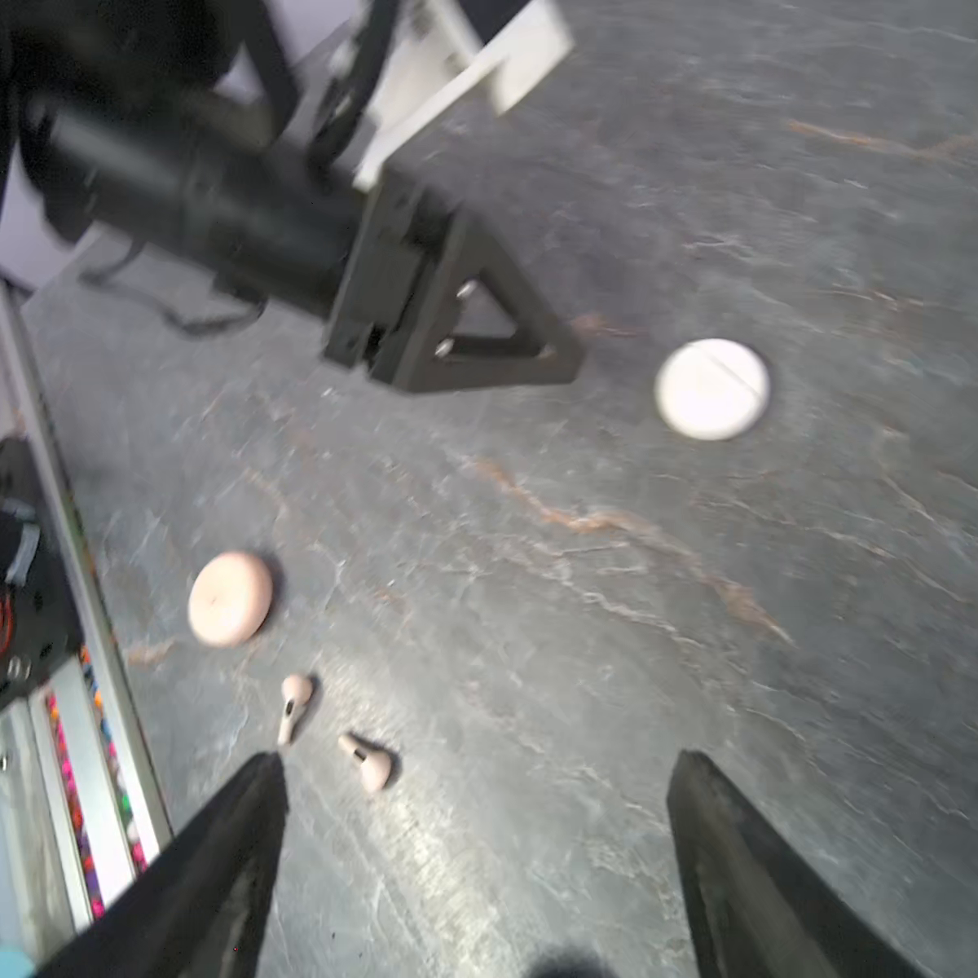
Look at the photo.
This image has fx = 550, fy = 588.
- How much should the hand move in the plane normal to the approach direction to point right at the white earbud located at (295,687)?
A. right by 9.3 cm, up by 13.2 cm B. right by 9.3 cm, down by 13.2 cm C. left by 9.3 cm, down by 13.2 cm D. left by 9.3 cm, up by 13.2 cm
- C. left by 9.3 cm, down by 13.2 cm
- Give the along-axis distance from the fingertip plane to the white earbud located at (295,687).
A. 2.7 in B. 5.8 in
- B. 5.8 in
